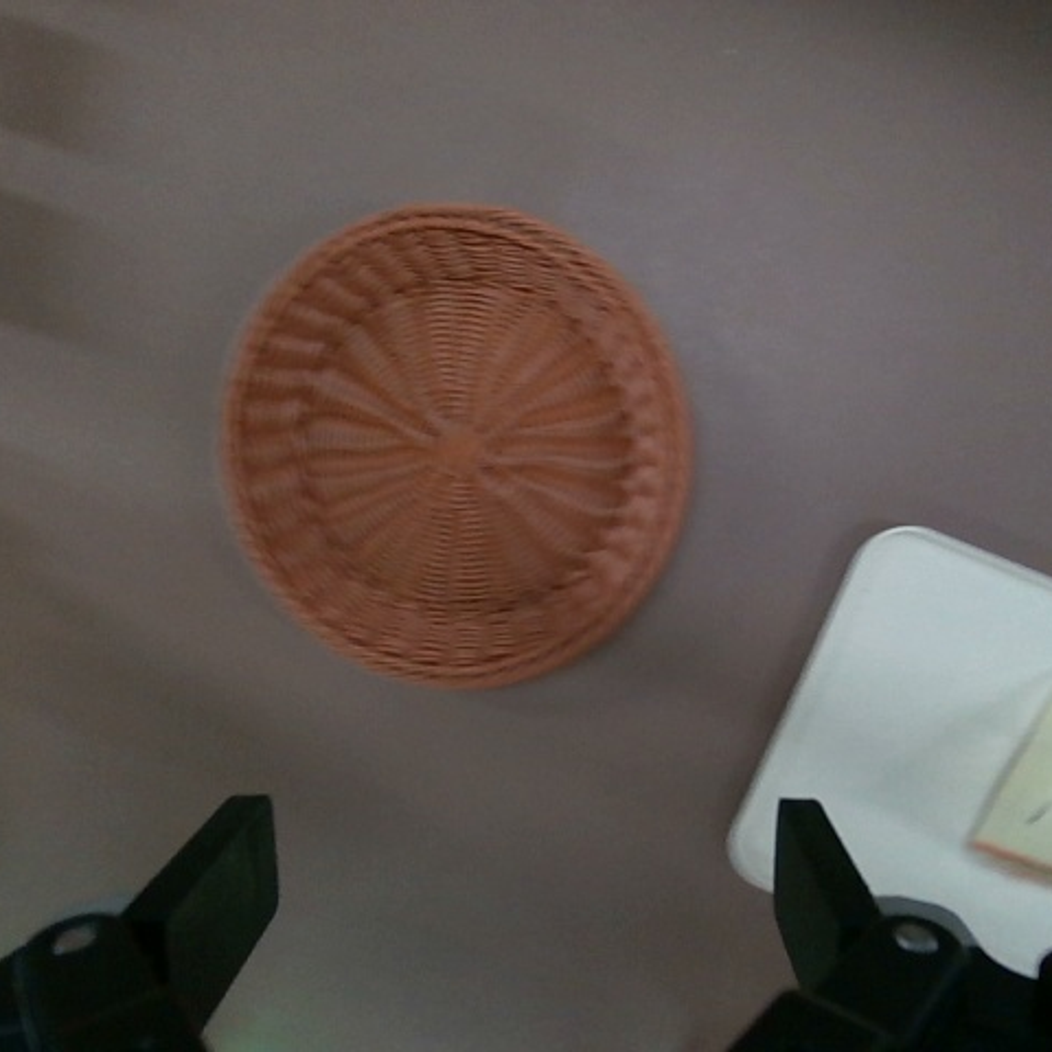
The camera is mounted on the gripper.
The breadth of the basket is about 29 cm.
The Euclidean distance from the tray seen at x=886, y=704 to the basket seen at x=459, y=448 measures 33 cm.
